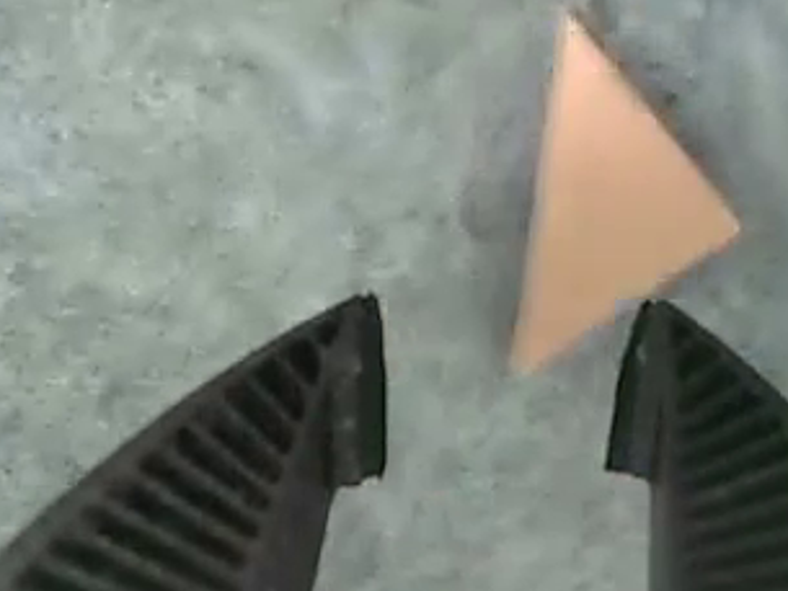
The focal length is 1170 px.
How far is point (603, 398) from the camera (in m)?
0.16
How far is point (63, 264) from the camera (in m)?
0.15
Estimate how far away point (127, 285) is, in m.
0.15
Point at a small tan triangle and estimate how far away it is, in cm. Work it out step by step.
Pixel: (611, 202)
Edge pixels: (536, 191), (738, 221)
Span in the image = √((738 − 536)² + (221 − 191)²) = 204 px
True span ≈ 2.6 cm
Depth = focal length × true span / span in the image = 1170 × 2.6 / 204 = 14.9 cm
